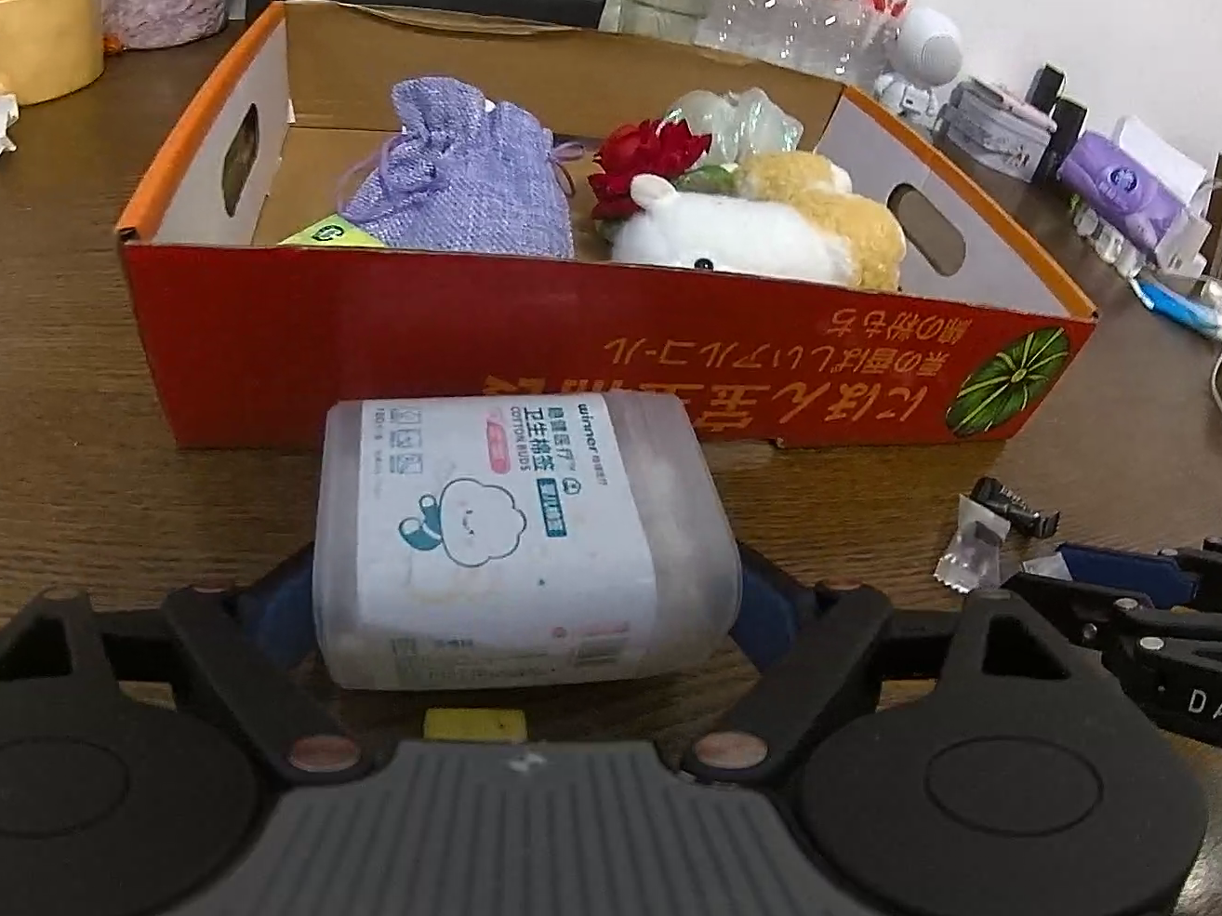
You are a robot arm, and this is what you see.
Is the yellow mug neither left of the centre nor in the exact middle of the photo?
No.
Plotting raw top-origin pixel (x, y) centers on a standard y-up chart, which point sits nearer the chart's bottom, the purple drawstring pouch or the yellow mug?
The yellow mug.
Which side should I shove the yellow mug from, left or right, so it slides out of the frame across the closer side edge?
Right.
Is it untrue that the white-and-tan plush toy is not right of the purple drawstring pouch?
Yes.
